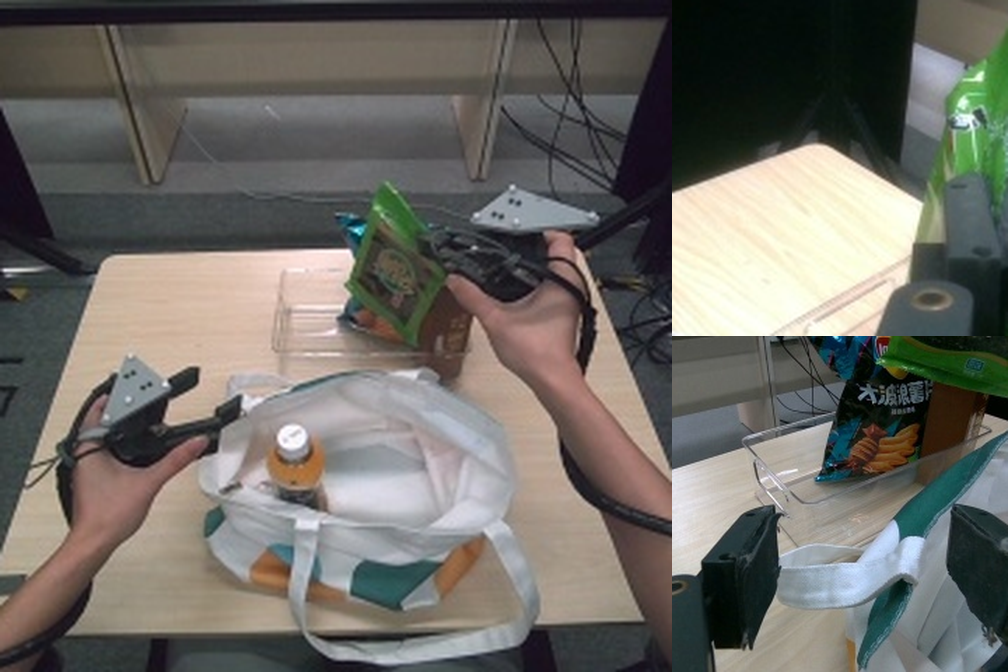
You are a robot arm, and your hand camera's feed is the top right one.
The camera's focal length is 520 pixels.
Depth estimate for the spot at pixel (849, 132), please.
164.4 cm.
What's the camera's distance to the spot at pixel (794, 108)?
159.7 cm.
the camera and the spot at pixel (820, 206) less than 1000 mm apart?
Yes.
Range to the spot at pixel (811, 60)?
156.8 cm.
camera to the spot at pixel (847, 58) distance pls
154.7 cm.
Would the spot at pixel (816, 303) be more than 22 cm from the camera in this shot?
Yes.
